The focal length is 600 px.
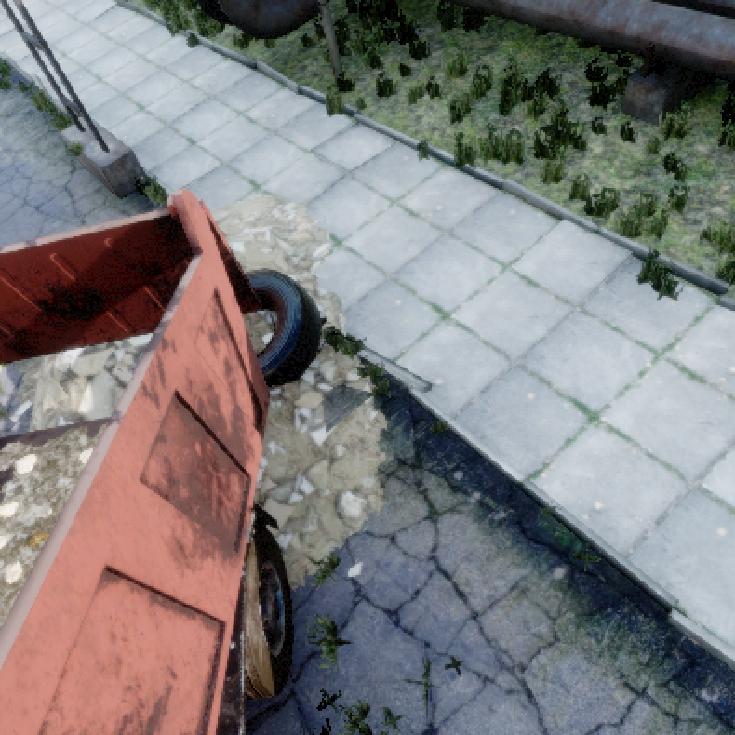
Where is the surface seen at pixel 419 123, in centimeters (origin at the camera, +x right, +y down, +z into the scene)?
(78, -373, 934)

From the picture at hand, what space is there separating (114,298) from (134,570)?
3347 millimetres

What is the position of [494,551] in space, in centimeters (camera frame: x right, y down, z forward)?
(111, 164, 530)

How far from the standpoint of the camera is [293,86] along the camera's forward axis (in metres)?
10.5

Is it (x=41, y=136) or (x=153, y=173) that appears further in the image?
(x=41, y=136)

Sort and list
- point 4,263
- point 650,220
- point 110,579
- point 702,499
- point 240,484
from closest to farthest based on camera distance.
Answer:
point 110,579
point 240,484
point 4,263
point 702,499
point 650,220

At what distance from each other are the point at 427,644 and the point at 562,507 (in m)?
1.67

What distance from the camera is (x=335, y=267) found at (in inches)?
307

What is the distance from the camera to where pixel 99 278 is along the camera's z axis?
189 inches

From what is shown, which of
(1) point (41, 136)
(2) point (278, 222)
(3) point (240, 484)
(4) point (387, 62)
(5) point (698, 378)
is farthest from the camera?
(1) point (41, 136)

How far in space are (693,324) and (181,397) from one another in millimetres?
5445

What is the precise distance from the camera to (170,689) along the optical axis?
2.46 meters

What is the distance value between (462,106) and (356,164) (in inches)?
73.0

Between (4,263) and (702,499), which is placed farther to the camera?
(702,499)

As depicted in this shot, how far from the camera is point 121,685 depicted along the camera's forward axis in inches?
83.4

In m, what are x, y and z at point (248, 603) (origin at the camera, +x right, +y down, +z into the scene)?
(-0.85, 1.67, 4.10)

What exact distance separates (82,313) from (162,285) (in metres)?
0.84

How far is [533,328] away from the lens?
667 centimetres

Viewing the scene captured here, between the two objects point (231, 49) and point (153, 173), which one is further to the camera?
point (231, 49)

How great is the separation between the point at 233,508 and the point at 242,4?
872cm

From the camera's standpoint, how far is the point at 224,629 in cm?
309

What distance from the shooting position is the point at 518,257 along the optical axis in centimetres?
734

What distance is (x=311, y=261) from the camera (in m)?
7.85
